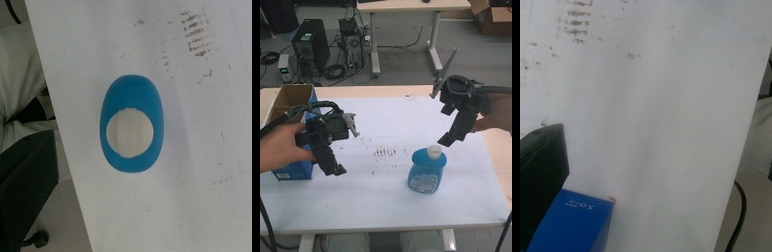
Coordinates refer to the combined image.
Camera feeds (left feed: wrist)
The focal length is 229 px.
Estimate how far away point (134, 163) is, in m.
0.18
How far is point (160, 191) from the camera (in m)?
0.35
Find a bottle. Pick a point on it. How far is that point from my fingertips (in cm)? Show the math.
Where the fingertips would meet: at (157, 139), depth ~ 11.2 cm
Bottle: at (130, 129), depth ~ 15.6 cm
Forward = object depth - fingertip depth = 15.6 - 11.2 = 4.4 cm
Right of the fingertips ~ -1.5 cm
Down from the fingertips ~ -0.4 cm
Total distance = sqrt(forward**2 + right**2 + down**2) = sqrt(4.4**2 + (-1.5)**2 + (-0.4)**2) = 4.7 cm
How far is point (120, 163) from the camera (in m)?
0.18
